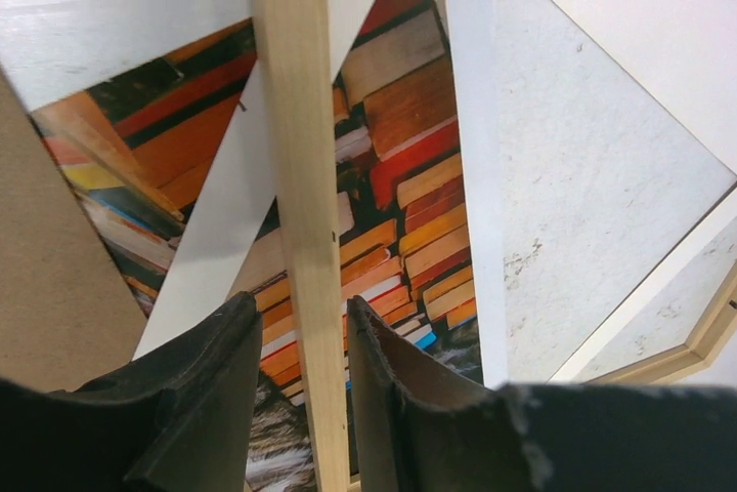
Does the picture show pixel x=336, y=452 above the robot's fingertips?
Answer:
no
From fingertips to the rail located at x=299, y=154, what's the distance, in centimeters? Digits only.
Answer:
4.9
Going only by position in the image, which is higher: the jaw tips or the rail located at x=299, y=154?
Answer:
the rail located at x=299, y=154
